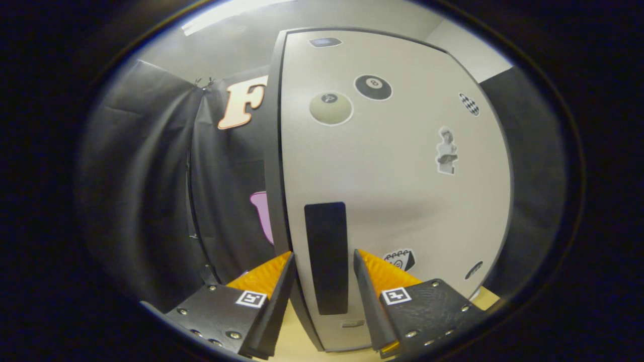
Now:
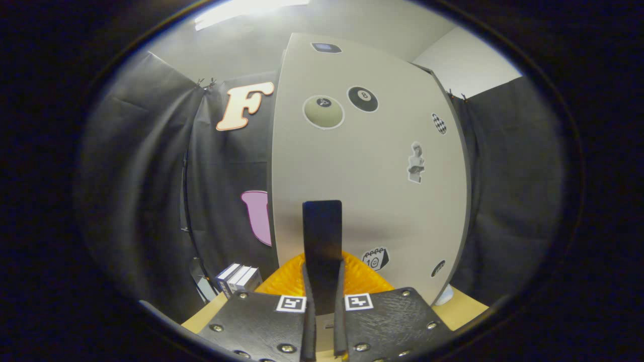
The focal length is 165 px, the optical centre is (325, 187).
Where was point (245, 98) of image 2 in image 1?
[247, 93]
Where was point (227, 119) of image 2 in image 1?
[228, 117]
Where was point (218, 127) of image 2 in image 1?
[220, 126]
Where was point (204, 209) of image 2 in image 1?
[212, 214]
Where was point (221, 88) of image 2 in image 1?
[220, 86]
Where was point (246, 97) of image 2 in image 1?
[247, 92]
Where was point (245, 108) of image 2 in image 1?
[247, 103]
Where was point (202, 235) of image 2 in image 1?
[212, 242]
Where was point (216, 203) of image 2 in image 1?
[224, 207]
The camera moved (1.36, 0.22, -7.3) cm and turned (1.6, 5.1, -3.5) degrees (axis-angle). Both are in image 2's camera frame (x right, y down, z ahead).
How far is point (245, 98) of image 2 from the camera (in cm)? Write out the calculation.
Match in image 1: (247, 93)
Lens distortion: too large to triangulate
Depth ≈ 63.8 cm
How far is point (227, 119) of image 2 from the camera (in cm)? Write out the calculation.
Match in image 1: (228, 117)
Lens distortion: too large to triangulate
Depth ≈ 62.6 cm
